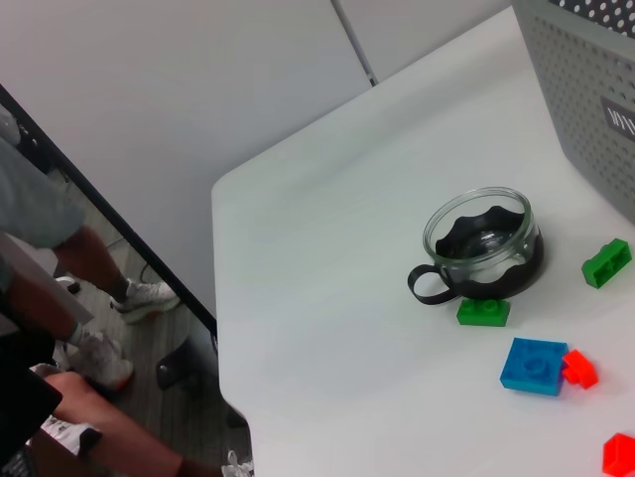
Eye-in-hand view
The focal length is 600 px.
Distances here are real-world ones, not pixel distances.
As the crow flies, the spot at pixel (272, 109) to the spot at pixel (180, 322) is 1.332 metres.
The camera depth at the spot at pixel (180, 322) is 1.967 metres.
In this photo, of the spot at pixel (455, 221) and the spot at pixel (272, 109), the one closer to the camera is the spot at pixel (455, 221).
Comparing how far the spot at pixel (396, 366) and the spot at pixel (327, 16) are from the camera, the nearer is the spot at pixel (396, 366).
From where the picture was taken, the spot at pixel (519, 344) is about 0.368 metres away.
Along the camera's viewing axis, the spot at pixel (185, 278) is 0.892 metres out.
